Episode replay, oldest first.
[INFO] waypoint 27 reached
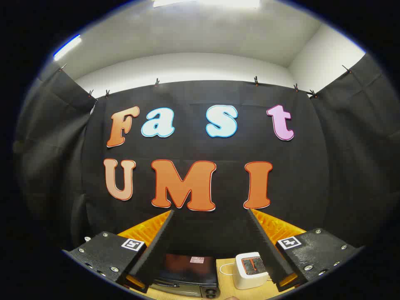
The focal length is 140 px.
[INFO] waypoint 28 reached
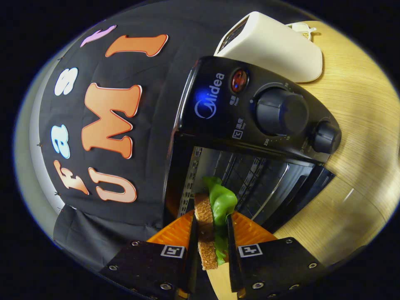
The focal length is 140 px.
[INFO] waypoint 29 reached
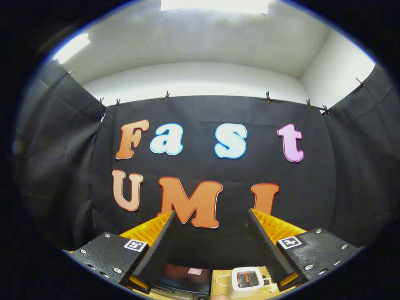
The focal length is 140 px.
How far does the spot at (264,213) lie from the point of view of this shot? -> Around 54.0 cm.
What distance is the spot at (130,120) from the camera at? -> The camera is 95.4 cm from the spot at (130,120).
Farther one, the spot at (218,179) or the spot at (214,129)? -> Farther: the spot at (214,129)
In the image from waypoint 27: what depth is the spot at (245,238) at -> 53.4 cm.
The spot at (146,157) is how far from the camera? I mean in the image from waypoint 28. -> About 57.3 cm.
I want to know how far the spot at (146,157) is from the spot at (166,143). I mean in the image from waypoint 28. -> The distance is about 12.6 cm.
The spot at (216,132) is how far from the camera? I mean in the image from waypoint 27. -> The camera is 70.9 cm from the spot at (216,132).
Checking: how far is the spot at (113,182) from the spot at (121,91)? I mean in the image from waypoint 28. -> Straight line: 51.9 cm.
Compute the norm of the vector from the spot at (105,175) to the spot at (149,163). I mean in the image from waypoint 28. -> 28.7 cm or so.
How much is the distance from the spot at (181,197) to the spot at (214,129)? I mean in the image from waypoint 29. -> They're about 46.2 cm apart.
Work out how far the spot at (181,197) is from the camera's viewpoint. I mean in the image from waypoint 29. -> 65.2 cm from the camera.
